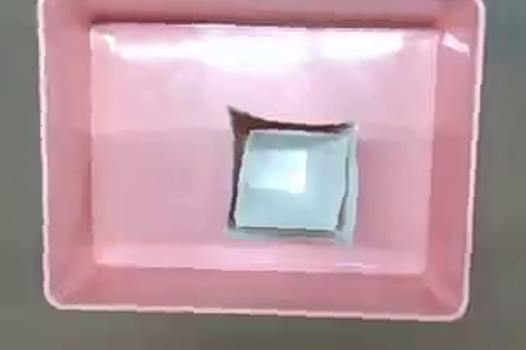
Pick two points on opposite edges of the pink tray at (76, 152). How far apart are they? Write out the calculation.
Physical size: about 32.1 cm
Edge pixels: (42, 150), (475, 157)
Size in pixels = sqrt((475 - 42)^2 + (157 - 150)^2) = 433 px
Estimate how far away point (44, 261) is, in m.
0.514
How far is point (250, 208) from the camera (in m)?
0.461
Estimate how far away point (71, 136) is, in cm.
55.4
